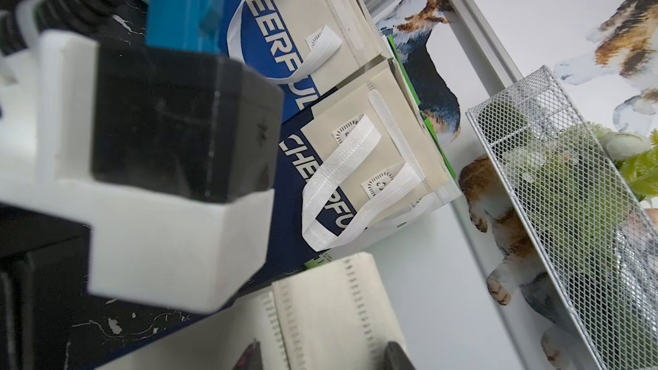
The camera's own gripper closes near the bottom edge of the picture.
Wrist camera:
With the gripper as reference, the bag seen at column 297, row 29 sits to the left.
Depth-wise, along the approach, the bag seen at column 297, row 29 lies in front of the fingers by 12.9 in.
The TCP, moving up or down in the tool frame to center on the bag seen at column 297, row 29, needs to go 3.1 in up.
